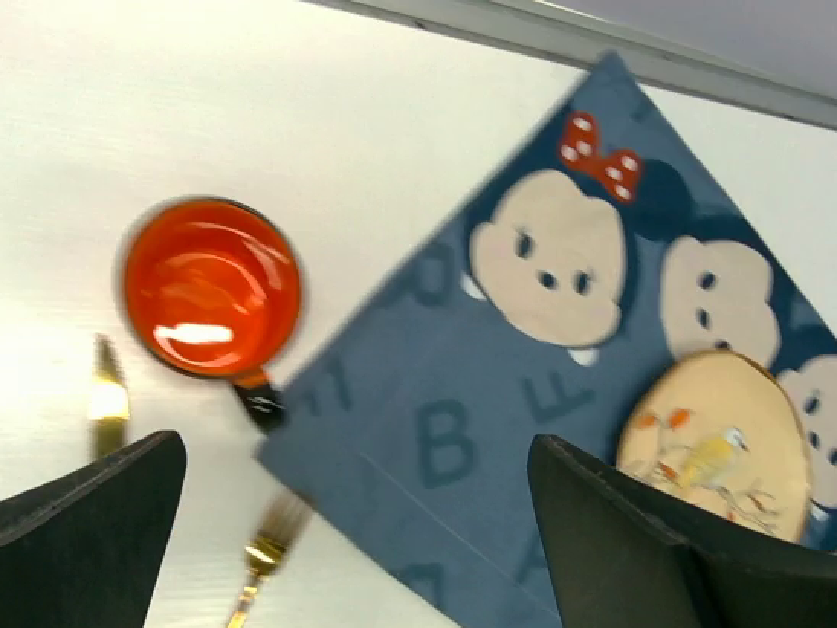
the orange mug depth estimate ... 29.9 centimeters
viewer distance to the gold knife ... 34.3 centimeters
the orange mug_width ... 8.2 centimeters
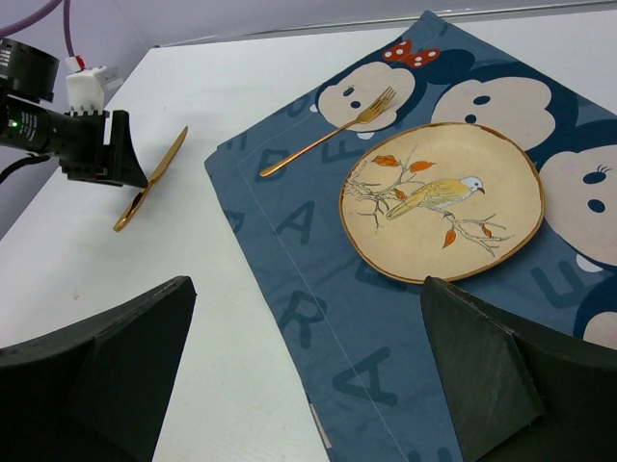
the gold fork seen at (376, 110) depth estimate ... 51.5 centimeters
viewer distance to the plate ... 40.1 centimeters
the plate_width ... 19.3 centimeters
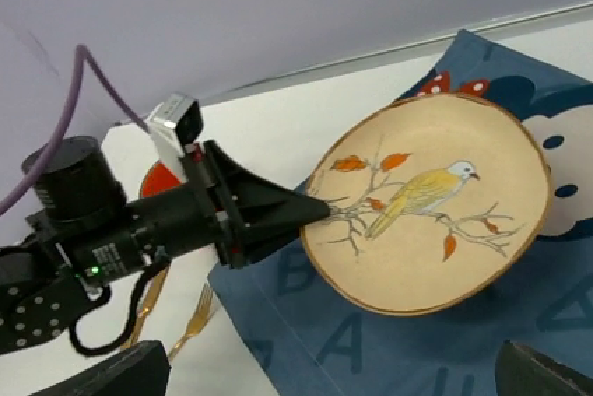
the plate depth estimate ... 44.9 centimeters
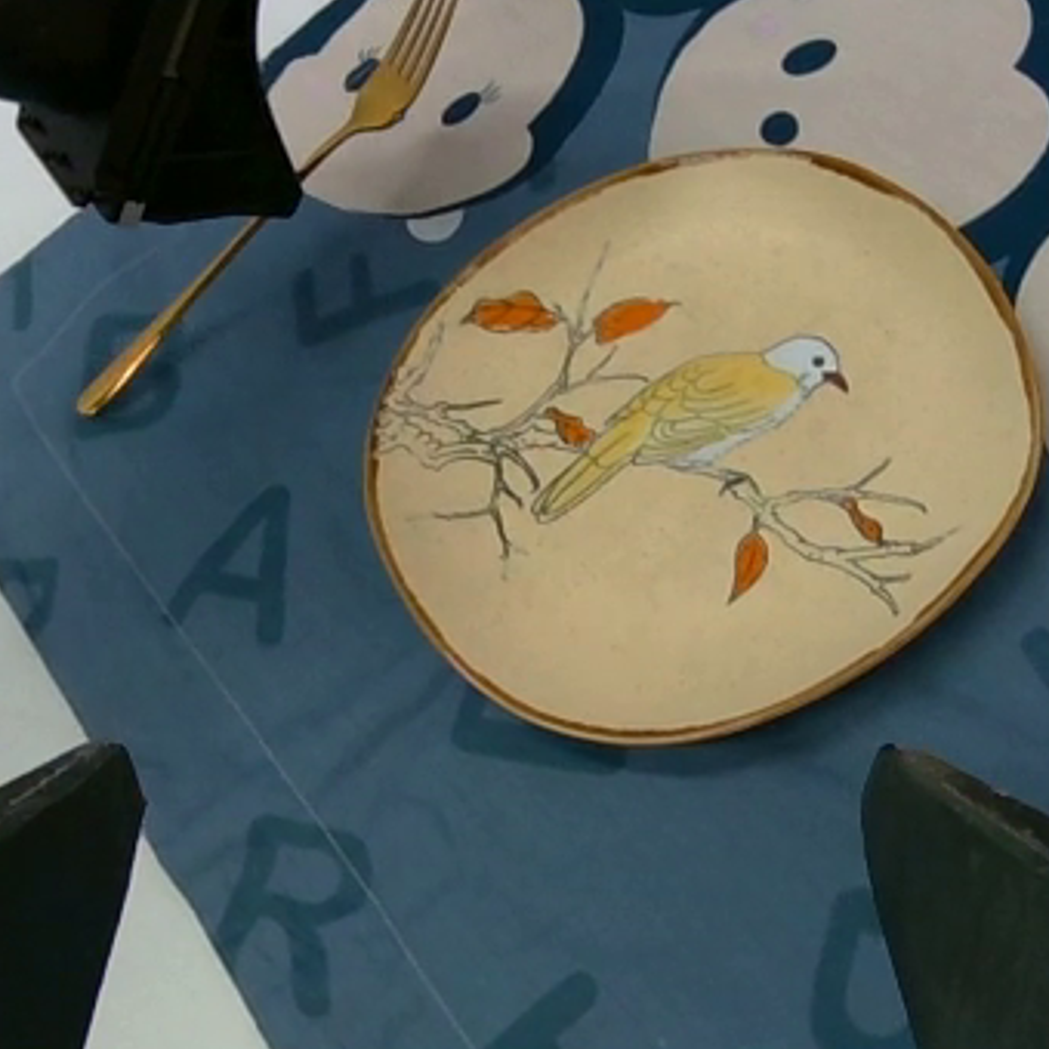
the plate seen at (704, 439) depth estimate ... 37.3 centimeters
